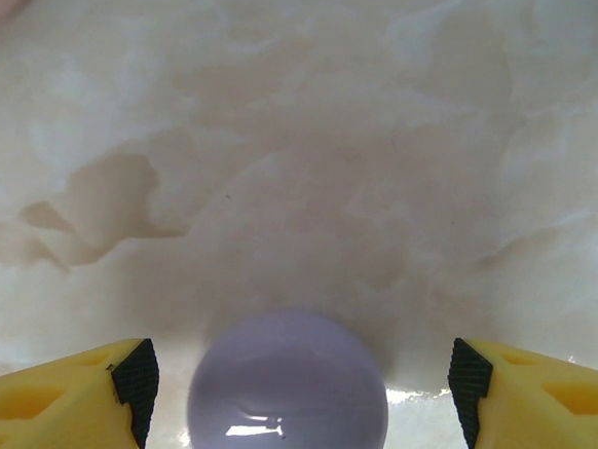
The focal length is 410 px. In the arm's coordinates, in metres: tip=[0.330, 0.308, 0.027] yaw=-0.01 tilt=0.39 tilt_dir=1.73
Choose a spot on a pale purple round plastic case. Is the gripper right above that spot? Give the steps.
Pale purple round plastic case: at (287, 381)
Where the gripper would land: (306, 346)
Offset right in the picture ≈ -0.004 m
Offset up in the picture ≈ -0.006 m
Picture right, in the arm's axes = (cos(yaw), sin(yaw)) = (cos(-0.01), sin(-0.01)) = (1.000, -0.010)
Picture up, in the arm's axes = (-sin(yaw), cos(yaw)) = (0.010, 1.000)
Move = offset right × picture right + offset up × picture up = -0.004 × (1.000, -0.010) + (-0.006) × (0.010, 1.000) = (-0.004, -0.006) m
New position = tip + move = (0.330, 0.308) + (-0.004, -0.006) = (0.326, 0.302) m
Length of the move = √((-0.004)² + (-0.006)²) = 0.007 m
Lined up (within 0.02 m)? 0.007 < 0.02, so yes
